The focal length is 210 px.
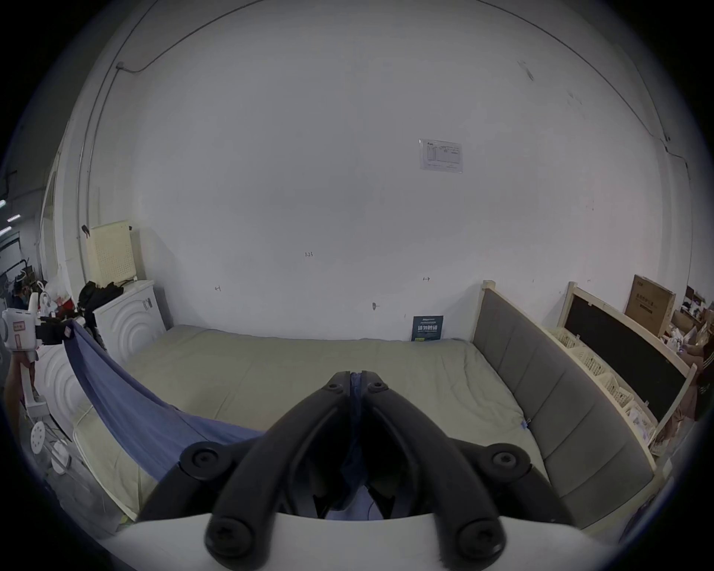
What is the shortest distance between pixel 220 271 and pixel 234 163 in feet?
2.155

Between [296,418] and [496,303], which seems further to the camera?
[496,303]

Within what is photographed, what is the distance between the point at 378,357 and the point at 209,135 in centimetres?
164.9

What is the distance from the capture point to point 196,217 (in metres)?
1.039

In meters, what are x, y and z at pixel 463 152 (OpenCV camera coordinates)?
(0.546, -0.680, 0.856)

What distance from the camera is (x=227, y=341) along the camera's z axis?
42.05 inches

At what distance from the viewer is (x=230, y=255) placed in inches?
43.48

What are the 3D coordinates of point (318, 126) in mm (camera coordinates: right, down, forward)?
(-196, -804, 861)

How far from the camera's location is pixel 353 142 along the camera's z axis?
2.900 ft

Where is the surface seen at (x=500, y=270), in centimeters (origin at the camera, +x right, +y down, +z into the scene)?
(82.6, -8.9, 103.4)

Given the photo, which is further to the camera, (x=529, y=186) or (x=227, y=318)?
(x=227, y=318)

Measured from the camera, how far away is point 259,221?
3.399ft

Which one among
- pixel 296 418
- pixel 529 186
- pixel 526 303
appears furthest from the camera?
pixel 526 303

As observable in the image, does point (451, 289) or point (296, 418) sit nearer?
point (296, 418)

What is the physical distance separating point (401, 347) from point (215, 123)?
174.3 centimetres

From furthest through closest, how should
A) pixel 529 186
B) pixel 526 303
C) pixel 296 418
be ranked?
1. pixel 526 303
2. pixel 529 186
3. pixel 296 418

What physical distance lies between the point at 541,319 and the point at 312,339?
5.155 feet

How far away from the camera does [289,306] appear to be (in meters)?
1.176

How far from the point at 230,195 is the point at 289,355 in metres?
0.947

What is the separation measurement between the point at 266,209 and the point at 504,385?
140.8cm

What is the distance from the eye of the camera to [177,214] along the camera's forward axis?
103.5cm

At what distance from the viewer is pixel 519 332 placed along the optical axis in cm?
65.6

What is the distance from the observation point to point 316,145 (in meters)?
0.897
